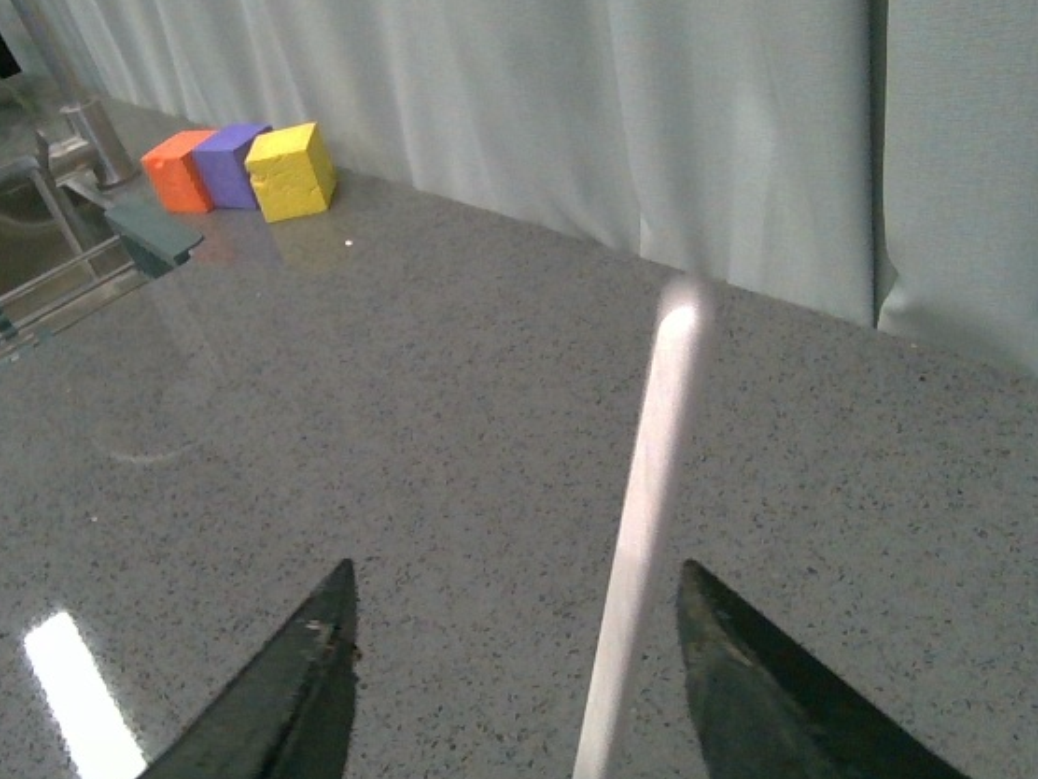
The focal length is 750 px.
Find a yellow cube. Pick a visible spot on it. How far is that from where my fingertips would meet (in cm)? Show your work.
Where the fingertips would meet: at (501, 579), depth ~ 10.0 cm
Yellow cube: at (290, 169), depth ~ 67.2 cm
Forward = object depth - fingertip depth = 67.2 - 10.0 = 57.2 cm
Right of the fingertips ~ -14.6 cm
Down from the fingertips ~ -24.3 cm
Straight-line distance = sqrt(forward**2 + right**2 + down**2) = sqrt(57.2**2 + (-14.6)**2 + (-24.3)**2) = 63.8 cm
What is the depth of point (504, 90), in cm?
52.8
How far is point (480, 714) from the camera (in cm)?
29.1
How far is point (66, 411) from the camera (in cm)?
54.8
